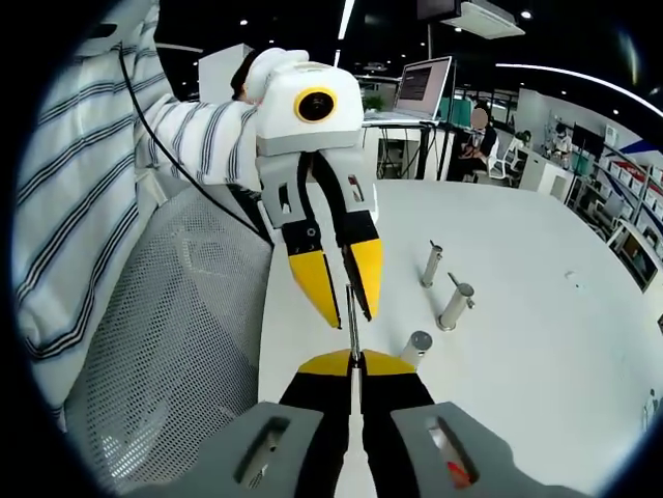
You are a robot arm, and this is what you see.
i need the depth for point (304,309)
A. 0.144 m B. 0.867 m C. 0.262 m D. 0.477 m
C
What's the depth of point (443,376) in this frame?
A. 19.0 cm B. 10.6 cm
A
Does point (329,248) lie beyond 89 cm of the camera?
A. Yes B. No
B
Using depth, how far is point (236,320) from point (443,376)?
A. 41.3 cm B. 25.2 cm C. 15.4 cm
B
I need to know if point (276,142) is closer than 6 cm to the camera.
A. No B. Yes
A
